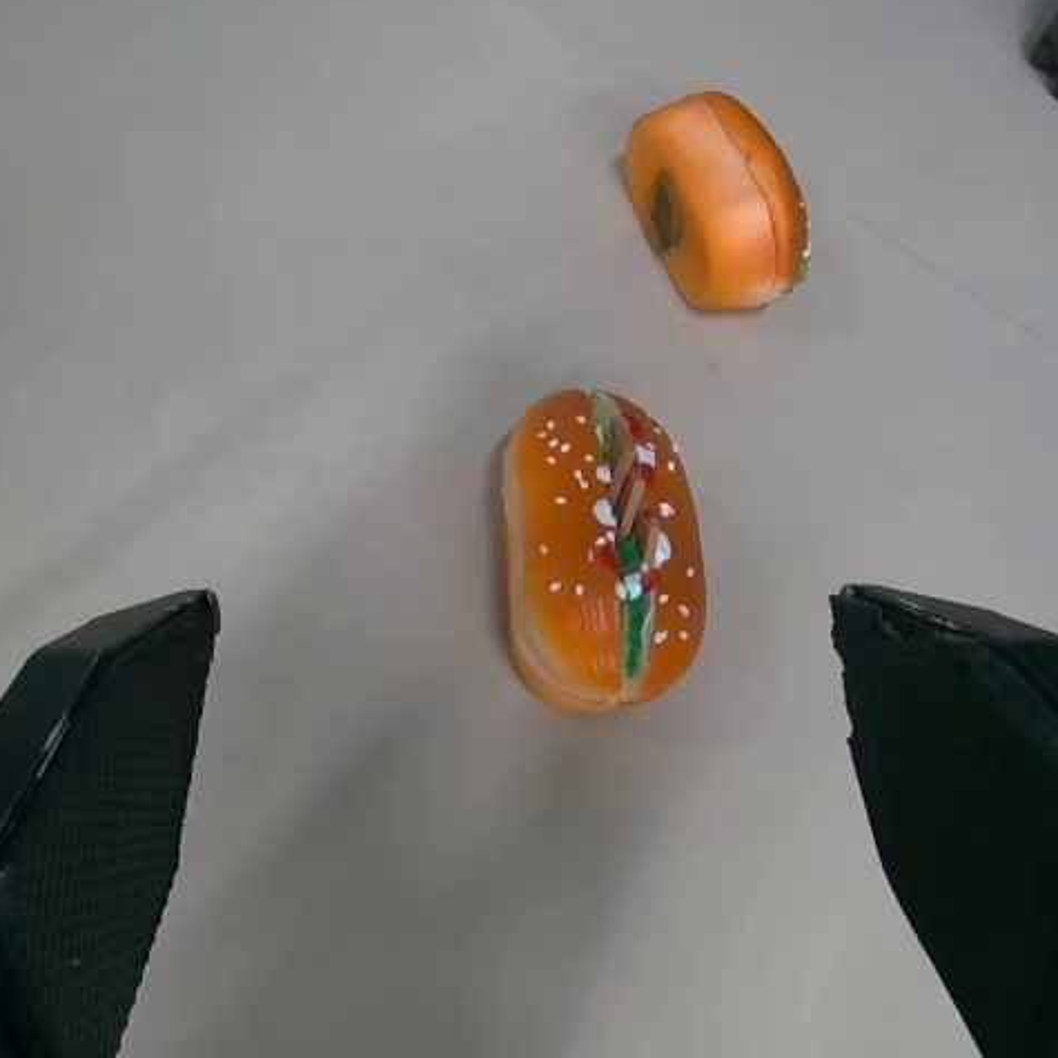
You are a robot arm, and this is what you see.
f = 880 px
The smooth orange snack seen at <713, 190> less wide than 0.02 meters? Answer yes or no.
No

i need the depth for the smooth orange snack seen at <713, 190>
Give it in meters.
Approximately 0.267 meters

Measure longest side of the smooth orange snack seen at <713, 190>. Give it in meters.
Approximately 0.069 meters

